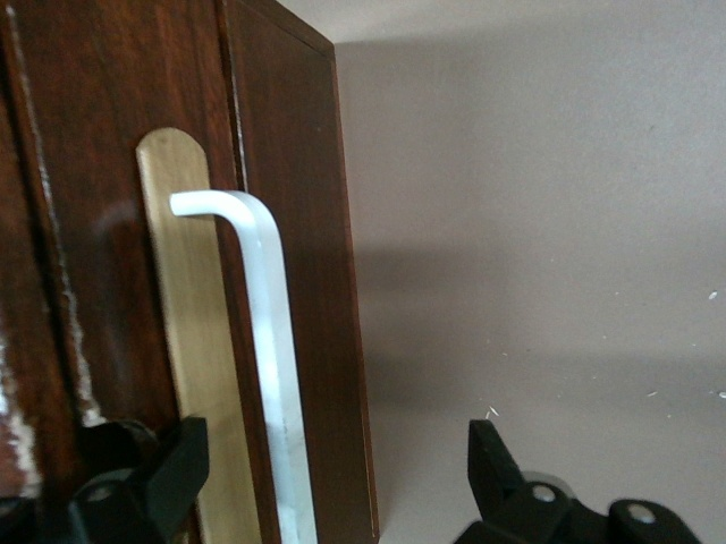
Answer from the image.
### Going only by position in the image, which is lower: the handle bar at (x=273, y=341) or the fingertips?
The fingertips.

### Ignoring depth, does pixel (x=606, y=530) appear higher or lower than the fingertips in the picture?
Lower.

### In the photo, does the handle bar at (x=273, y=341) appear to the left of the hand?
Yes.

